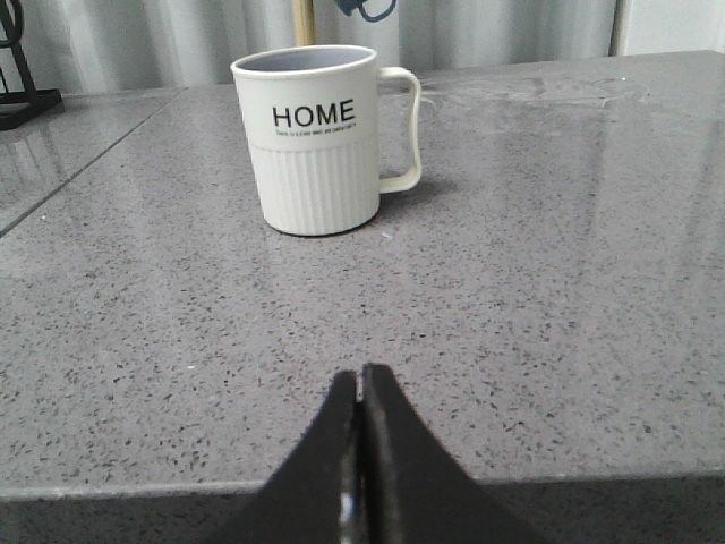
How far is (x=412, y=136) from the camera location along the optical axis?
1.151 feet

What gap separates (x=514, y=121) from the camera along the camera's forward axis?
1.668 ft

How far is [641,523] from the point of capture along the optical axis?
179mm

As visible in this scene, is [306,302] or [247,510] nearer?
[247,510]

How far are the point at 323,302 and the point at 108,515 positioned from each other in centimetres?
12.6

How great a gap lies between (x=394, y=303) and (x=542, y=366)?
74 mm

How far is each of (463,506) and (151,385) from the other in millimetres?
188

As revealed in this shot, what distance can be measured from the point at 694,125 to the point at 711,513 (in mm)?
384

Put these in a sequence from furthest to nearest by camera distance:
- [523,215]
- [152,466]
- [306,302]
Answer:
[523,215], [306,302], [152,466]

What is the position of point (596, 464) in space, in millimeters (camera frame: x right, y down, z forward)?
(76, 66, 181)

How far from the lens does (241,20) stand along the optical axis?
740mm

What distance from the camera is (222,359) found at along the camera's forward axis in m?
0.239

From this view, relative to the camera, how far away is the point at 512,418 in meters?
0.199

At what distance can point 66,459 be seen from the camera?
197 millimetres

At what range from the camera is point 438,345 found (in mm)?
237

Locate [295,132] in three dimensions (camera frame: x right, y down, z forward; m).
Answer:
(-0.034, -0.068, 0.300)

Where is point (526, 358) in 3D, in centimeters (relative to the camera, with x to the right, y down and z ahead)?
(6.8, 4.0, 22.6)

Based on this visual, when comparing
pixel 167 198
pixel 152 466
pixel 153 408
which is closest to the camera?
pixel 152 466

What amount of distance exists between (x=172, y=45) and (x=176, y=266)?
53.8cm

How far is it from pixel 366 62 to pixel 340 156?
5.2 cm

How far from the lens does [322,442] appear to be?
0.084 m

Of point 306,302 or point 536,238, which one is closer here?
point 306,302

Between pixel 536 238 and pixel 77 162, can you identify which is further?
pixel 77 162
